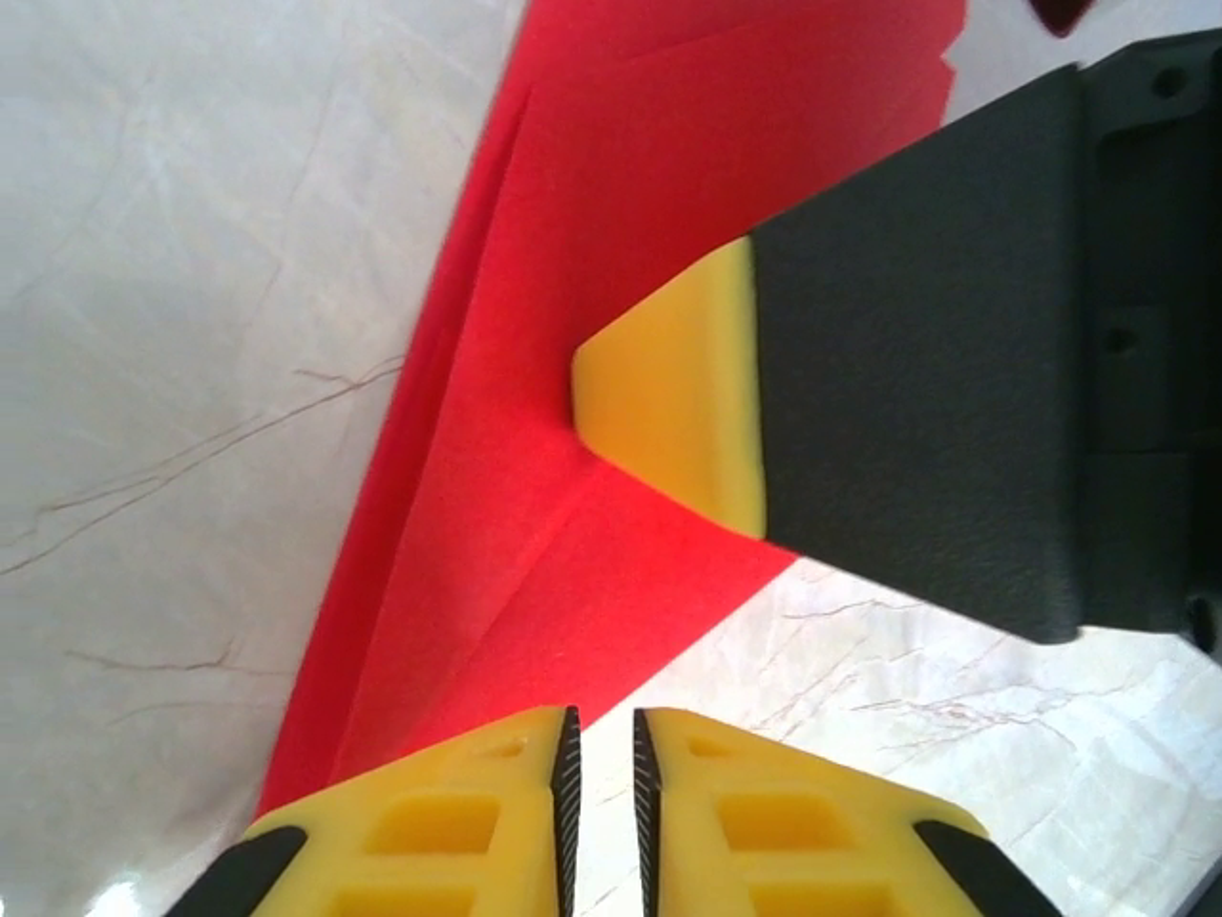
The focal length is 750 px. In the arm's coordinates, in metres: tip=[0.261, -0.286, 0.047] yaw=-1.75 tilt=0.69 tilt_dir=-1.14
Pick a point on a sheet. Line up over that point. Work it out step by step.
Sheet: pixel (516, 516)
Going straight down, the gripper lands at: (497, 673)
Error right in the picture ~ 0.004 m
Error up in the picture ~ 0.025 m
Picture right, in the arm's axes = (cos(yaw), sin(yaw)) = (cos(-1.75), sin(-1.75)) = (-0.178, -0.984)
Picture up, in the arm's axes = (-sin(yaw), cos(yaw)) = (0.984, -0.178)
Move = error right * picture right + error up * picture up = 0.004 * (-0.178, -0.984) + 0.025 * (0.984, -0.178) = (0.024, -0.008) m
New position = tip + move = (0.261, -0.286) + (0.024, -0.008) = (0.285, -0.294) m
Distance to move = sqrt(0.024**2 + (-0.008)**2) = 0.025 m
Lined up to begin with (within 0.02 m)? 0.025 >= 0.02, so no
